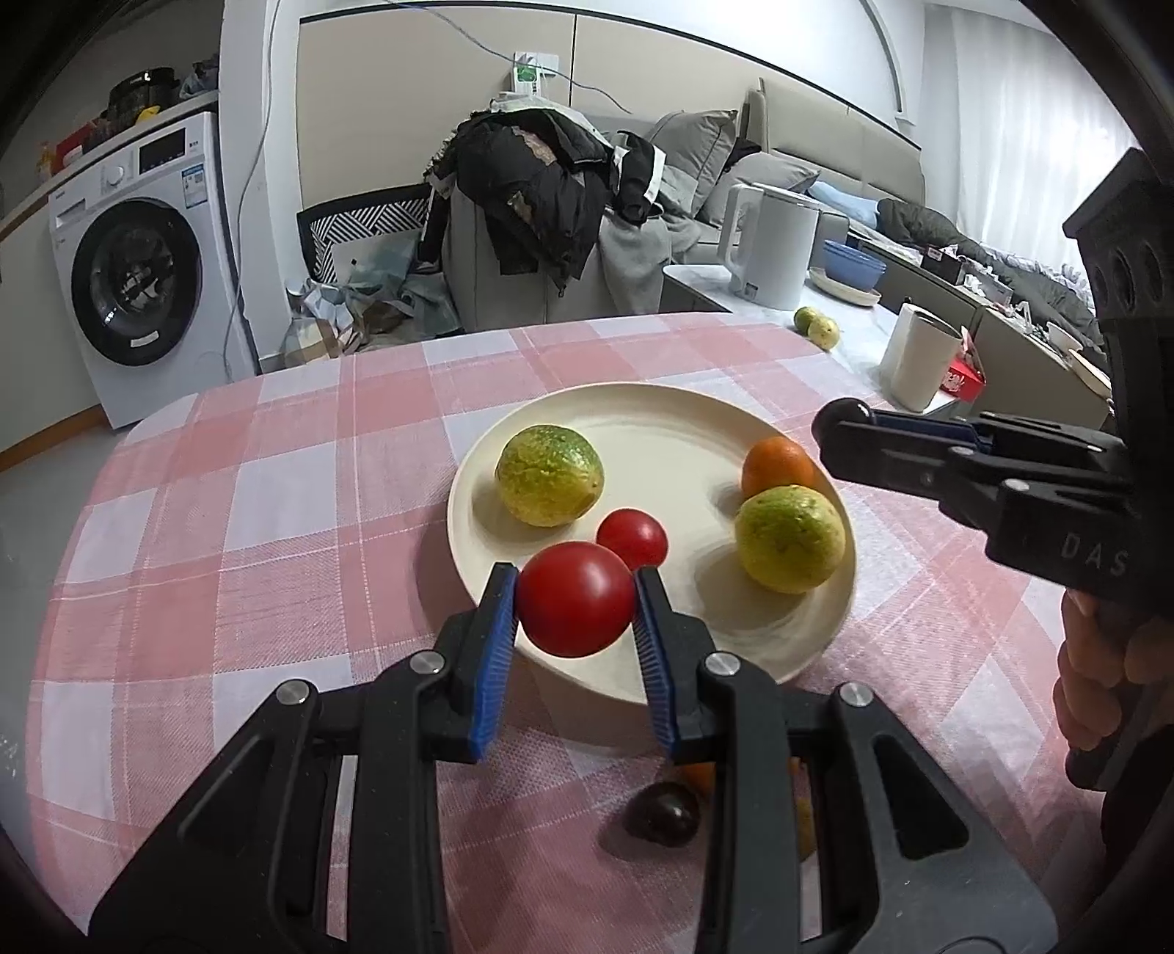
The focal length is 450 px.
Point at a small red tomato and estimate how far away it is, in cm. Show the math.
Location: (632, 539)
Endpoints: (607, 516), (663, 561)
Apparent span = sqrt((663 - 607)^2 + (561 - 516)^2) = 72 px
True span: about 3.3 cm
Distance from the camera = focal length * true span / apparent span = 450 * 3.3 / 72 = 20.6 cm
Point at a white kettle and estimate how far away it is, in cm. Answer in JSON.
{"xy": [771, 245], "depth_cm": 68.4}
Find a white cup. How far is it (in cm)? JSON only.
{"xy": [916, 357], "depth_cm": 48.9}
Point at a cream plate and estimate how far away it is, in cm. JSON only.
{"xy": [660, 439], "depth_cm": 28.0}
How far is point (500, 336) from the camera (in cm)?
39.3
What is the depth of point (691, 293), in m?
0.787
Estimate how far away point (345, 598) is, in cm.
19.2
